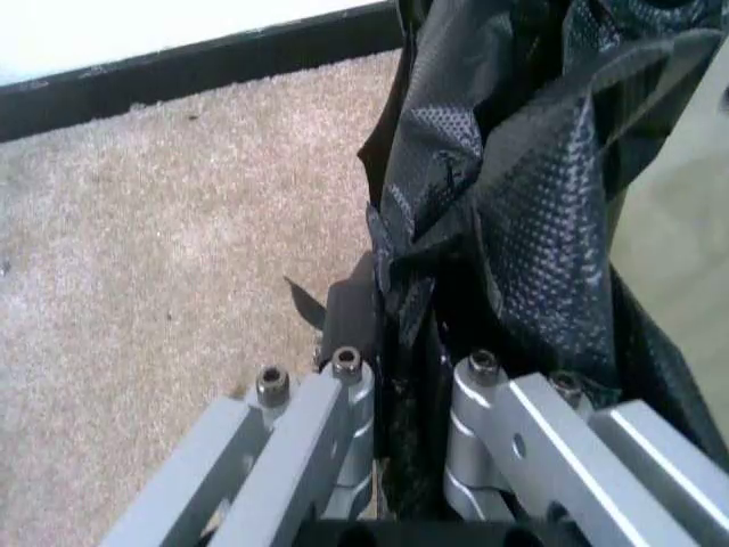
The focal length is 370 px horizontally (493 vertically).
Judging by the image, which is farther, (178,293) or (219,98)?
(219,98)

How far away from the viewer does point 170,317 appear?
15.20 inches

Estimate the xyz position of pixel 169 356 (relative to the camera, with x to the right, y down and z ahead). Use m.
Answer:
(-0.195, 0.063, 0.372)

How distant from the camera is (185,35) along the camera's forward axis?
43.6 centimetres

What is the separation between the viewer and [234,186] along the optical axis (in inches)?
17.30

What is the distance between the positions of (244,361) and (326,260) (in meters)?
0.116

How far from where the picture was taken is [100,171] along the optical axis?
1.469 ft

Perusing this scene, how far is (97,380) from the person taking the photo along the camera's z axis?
1.197 ft

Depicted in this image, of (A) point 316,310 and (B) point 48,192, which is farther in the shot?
(B) point 48,192

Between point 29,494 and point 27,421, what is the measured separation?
53mm

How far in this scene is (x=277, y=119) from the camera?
1.547 feet

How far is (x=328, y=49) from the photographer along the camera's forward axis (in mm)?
487

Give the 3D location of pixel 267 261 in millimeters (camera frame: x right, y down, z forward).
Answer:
(-104, -10, 406)

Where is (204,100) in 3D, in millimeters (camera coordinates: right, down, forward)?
(-206, -169, 482)

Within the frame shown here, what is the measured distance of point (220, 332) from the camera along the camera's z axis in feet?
1.246

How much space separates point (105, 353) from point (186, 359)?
8.5 centimetres

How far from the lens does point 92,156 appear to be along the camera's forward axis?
45.4cm

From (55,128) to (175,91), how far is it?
6.09 inches

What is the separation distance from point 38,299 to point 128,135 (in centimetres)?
17.6

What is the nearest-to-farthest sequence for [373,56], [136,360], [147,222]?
[136,360], [147,222], [373,56]

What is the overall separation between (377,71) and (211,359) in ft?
1.126

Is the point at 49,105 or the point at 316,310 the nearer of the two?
the point at 316,310

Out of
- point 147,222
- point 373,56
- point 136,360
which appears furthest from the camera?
point 373,56
